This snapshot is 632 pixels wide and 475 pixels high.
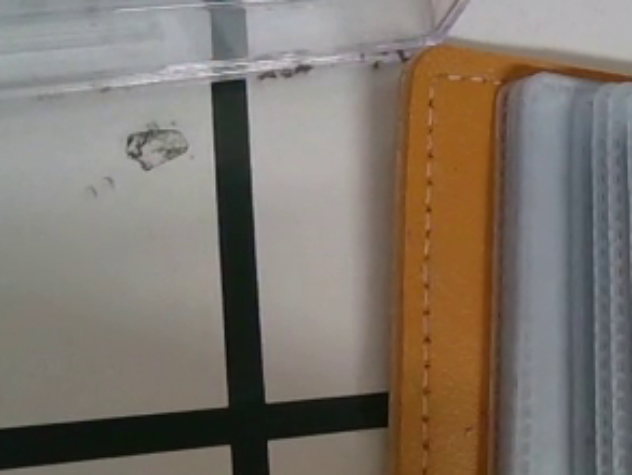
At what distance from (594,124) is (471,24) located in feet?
0.07

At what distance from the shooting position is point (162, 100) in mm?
95

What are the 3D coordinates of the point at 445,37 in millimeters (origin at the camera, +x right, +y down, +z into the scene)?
(16, -25, 106)

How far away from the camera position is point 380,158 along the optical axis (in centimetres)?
10.1

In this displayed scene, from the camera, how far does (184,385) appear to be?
9.1 cm

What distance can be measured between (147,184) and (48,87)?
0.01m

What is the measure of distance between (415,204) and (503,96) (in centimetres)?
1.6

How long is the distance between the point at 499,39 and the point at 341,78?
23 mm

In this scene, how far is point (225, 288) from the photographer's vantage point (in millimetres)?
94

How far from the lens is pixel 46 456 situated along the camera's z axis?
0.09 metres

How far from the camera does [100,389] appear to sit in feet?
0.29

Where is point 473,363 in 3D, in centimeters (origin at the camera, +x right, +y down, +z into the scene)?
(1.7, 1.4, 9.2)

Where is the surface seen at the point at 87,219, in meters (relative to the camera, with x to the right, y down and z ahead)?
(-0.023, -0.002, 0.091)

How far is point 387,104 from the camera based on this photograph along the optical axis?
0.10 meters

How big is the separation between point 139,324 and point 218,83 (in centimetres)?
2.8

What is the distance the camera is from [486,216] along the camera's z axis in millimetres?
95

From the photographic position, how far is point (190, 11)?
0.10 m

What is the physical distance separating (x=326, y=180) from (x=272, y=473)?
33 millimetres
